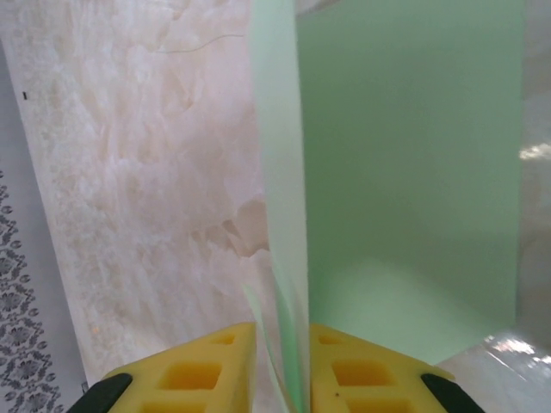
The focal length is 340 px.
how far do I still have to push forward to be even with the green paper at column 410, row 83
Answer in metres.
0.035 metres

Which way should I jog the tool to line it up with the green paper at column 410, row 83, left or right?
right

I'm the arm. In my wrist camera, how far is the green paper at column 410, row 83 above or below where I'm pointing? Answer in metres.
up 0.063 metres

